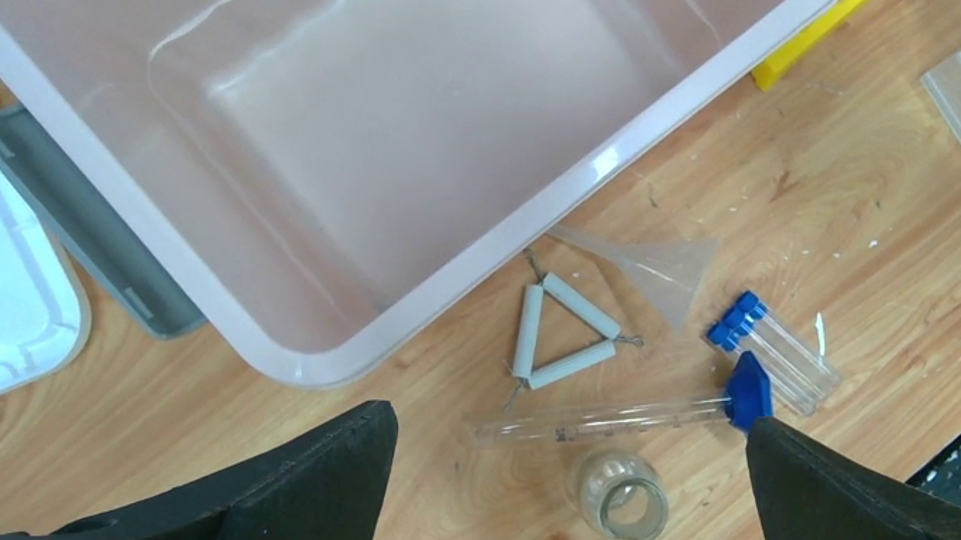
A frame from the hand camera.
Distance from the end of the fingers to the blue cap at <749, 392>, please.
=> Around 21.5 centimetres
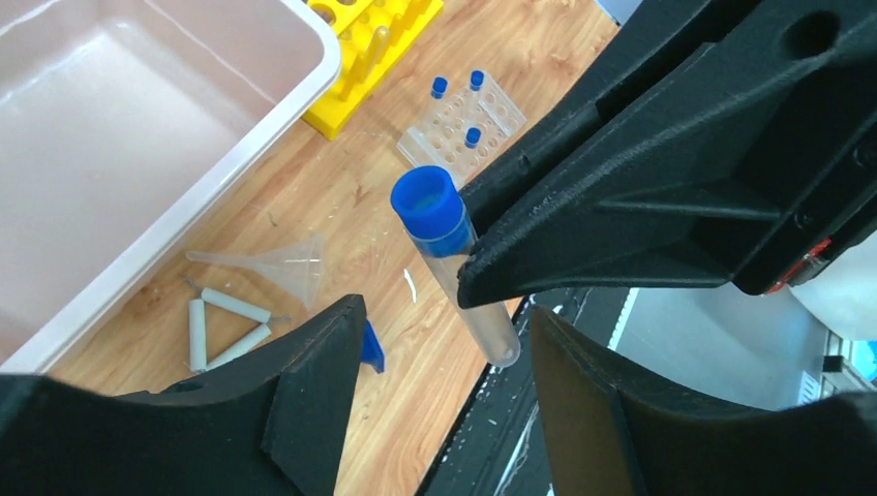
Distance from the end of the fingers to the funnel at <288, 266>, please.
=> Around 27.9 centimetres
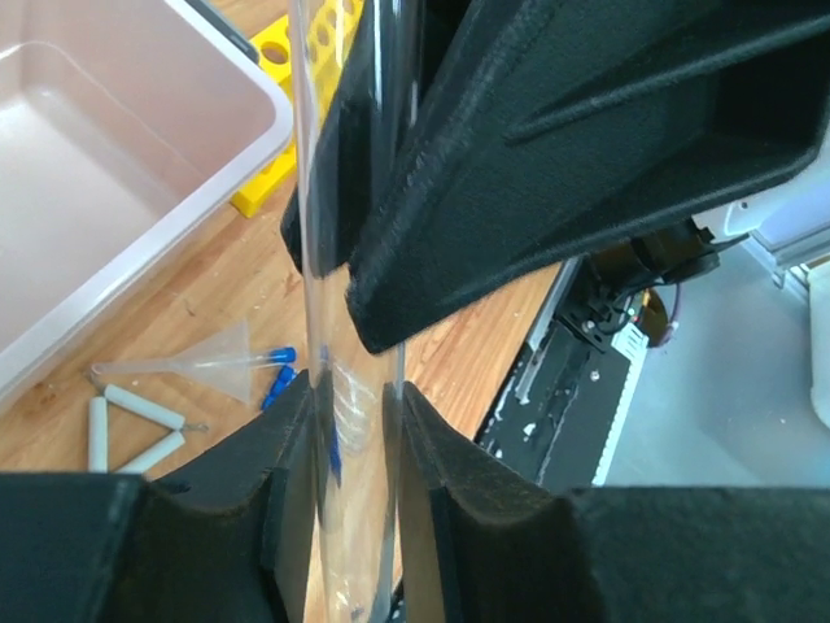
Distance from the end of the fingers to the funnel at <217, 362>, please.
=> Around 27.4 centimetres
